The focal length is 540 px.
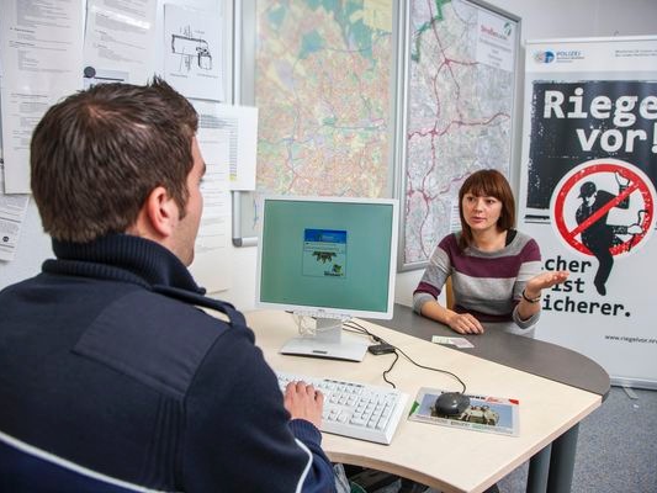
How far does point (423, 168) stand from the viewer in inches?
113

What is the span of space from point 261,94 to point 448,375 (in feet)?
4.18

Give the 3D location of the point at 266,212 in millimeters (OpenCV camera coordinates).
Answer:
(-194, -107, 1694)

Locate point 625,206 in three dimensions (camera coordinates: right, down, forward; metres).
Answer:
(1.72, -0.23, 3.12)

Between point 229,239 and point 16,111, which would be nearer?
point 16,111

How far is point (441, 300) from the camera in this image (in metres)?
3.18

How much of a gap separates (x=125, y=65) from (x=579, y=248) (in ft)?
8.70

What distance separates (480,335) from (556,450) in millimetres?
476

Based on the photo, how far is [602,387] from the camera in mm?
1447

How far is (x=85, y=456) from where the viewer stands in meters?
0.63

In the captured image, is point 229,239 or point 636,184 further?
point 636,184

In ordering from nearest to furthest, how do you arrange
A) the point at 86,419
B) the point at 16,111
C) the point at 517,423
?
the point at 86,419 < the point at 517,423 < the point at 16,111

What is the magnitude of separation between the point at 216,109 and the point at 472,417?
54.2 inches

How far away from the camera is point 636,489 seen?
2232 mm

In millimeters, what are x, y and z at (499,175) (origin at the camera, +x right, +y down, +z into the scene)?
(726, -300, 2282)

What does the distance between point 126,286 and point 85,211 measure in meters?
0.12

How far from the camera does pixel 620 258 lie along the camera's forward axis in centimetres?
315

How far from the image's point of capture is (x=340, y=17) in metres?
2.33

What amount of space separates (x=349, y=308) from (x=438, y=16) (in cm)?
188

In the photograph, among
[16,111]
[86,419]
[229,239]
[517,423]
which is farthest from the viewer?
[229,239]

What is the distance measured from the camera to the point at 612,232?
3137 mm

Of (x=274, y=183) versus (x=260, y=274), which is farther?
(x=274, y=183)

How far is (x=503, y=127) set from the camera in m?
3.39
